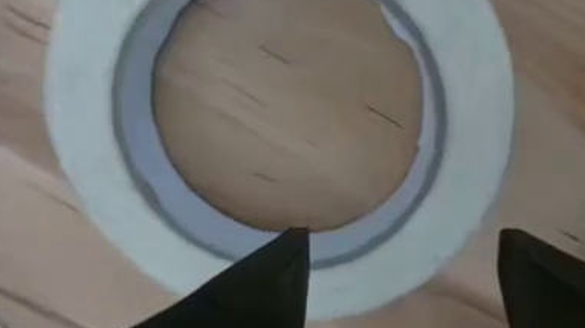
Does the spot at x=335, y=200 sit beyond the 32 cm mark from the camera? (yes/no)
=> no
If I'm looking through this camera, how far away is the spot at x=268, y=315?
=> 7.2 cm
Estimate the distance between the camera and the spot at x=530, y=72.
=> 13.1 cm
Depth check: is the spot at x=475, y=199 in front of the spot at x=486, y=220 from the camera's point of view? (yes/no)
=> yes
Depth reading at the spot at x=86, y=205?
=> 14.0 cm
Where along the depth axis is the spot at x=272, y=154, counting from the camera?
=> 14.9 cm
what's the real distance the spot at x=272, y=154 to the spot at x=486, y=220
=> 6.9 cm
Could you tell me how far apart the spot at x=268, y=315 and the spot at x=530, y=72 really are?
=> 10.3 cm
